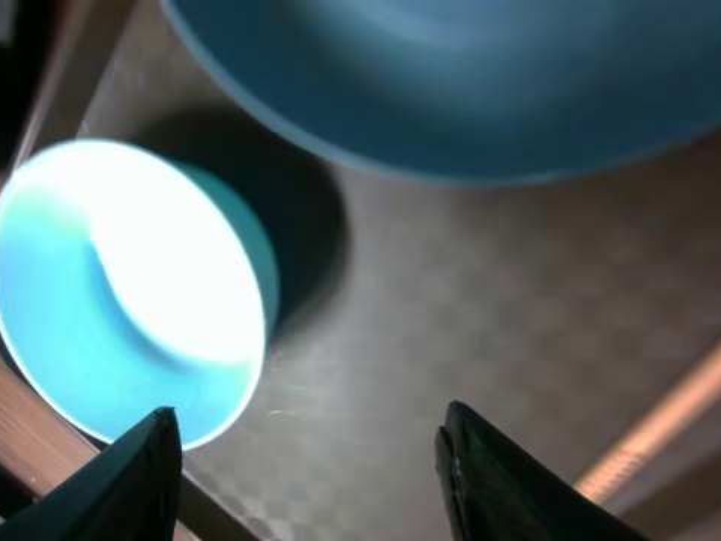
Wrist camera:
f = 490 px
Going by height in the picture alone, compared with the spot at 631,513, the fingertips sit higher.
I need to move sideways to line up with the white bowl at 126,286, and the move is 8 centimetres to the left.
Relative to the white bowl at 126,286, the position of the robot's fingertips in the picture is lower.
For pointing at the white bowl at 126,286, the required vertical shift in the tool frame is down.
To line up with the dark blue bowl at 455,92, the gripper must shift right.
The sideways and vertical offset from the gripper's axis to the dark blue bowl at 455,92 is 5 centimetres to the right and 6 centimetres up.
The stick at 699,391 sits 16 centimetres from the gripper's fingertips.
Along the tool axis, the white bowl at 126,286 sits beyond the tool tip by 13 centimetres.
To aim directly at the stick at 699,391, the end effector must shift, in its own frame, down.
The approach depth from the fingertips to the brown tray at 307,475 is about 10 centimetres.
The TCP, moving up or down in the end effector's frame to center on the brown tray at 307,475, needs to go 11 centimetres down.
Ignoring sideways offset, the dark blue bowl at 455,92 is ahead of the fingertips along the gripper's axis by 9 centimetres.
